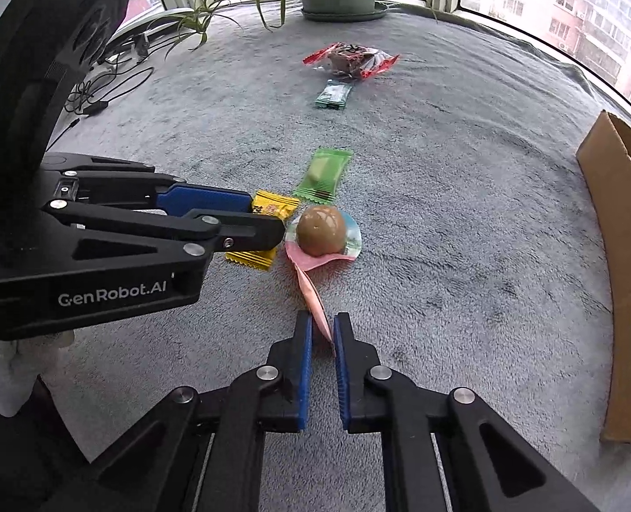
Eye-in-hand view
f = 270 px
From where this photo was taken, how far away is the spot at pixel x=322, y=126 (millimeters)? 192 mm.
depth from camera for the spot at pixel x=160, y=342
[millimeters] 135 mm.
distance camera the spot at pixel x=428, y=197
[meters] 0.154 m.
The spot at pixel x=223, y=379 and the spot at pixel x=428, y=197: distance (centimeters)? 15.5 cm.
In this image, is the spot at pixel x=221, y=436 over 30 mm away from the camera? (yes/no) Yes.
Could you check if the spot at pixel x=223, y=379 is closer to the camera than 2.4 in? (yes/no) No.
